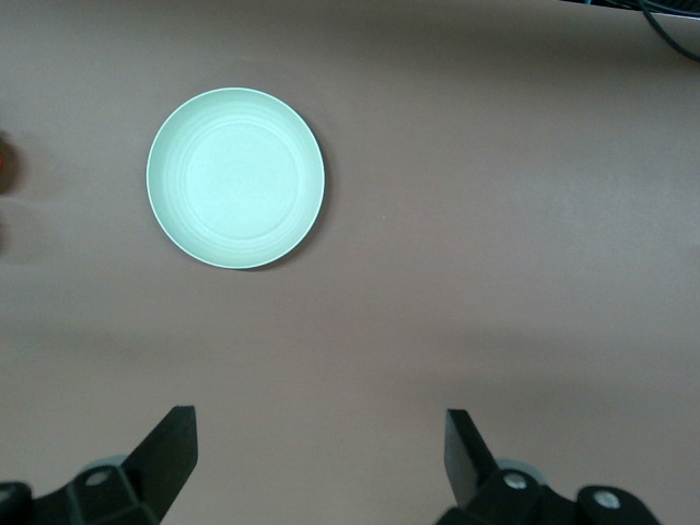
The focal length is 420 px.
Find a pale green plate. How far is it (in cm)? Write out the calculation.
Position in the image: (234, 174)
Endpoints: (171, 114), (299, 242)
Size in pixels = √((299 − 171)² + (242 − 114)²) = 181 px
Physical size ≈ 22.7 cm
Depth = focal length × physical size / size in pixels = 420 × 22.7 / 181 = 52.7 cm
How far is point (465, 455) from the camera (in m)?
0.119
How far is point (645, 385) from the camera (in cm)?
56.7
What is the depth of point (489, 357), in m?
0.567
